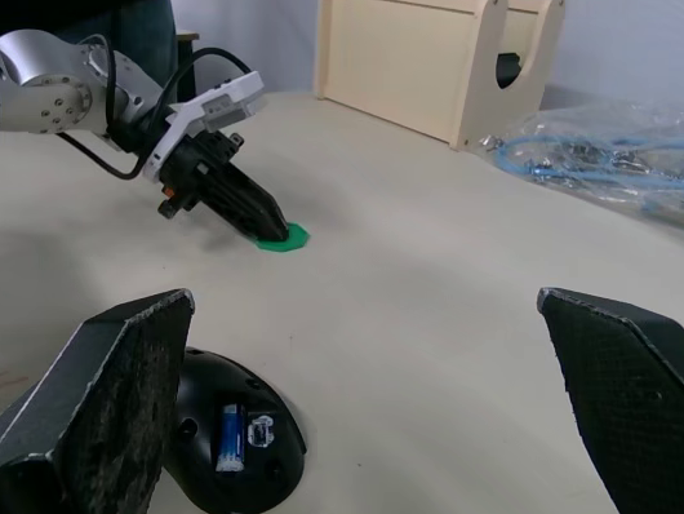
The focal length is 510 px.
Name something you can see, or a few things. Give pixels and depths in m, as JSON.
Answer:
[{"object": "blue battery", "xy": [234, 434], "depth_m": 0.218}]

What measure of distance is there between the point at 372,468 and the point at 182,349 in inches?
6.56

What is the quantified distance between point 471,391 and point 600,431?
20.5cm

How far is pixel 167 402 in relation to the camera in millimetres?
85

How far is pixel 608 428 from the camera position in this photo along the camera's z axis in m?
0.080

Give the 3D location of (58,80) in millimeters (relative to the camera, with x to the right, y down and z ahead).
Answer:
(-193, -120, 328)

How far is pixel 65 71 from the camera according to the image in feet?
1.087

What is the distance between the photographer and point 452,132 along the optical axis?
2.180ft

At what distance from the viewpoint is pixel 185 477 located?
0.208 m

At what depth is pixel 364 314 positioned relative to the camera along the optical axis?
13.25 inches

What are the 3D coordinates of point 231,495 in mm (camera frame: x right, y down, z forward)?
(-46, 99, 202)

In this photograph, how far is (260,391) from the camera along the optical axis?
0.778 feet

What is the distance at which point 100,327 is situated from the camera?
0.230 ft

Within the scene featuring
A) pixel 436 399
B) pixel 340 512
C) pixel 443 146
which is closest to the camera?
pixel 340 512

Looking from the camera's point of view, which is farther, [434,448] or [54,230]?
[54,230]

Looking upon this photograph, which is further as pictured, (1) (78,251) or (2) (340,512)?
(1) (78,251)

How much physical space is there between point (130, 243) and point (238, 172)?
103 mm

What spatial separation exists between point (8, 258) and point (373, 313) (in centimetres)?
27.7
